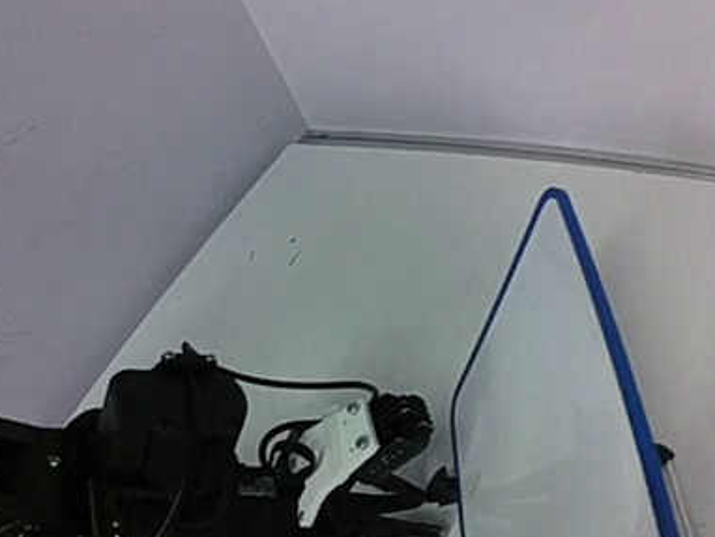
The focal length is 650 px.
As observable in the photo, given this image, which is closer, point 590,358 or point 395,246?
point 590,358

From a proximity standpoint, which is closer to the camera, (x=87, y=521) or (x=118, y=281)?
(x=87, y=521)

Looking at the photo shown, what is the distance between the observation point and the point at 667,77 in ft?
1.776

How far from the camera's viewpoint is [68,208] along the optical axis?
0.655 m

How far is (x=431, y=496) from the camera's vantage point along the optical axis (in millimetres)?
434

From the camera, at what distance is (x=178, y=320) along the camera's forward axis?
0.704 m

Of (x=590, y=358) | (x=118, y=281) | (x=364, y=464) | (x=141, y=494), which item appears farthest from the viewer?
(x=118, y=281)

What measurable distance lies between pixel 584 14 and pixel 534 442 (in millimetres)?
417

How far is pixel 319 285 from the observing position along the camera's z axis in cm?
65.3

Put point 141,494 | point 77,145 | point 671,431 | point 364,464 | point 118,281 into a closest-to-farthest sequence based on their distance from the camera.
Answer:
point 141,494
point 364,464
point 671,431
point 77,145
point 118,281

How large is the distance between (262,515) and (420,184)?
450 millimetres

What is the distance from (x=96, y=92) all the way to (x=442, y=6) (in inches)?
15.03

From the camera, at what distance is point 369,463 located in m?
0.327

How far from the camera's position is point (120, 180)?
0.701m

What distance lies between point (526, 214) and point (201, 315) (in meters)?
0.361

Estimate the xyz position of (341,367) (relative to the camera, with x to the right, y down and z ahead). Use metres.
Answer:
(-0.014, 0.088, 0.565)

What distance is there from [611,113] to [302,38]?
0.389 meters

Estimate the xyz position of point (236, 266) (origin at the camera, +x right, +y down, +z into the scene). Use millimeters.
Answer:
(-138, -3, 730)

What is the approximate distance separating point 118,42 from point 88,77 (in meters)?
0.056

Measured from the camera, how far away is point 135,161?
712 millimetres

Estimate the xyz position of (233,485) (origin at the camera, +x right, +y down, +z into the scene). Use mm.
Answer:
(-67, 115, 327)

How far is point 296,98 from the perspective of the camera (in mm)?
882
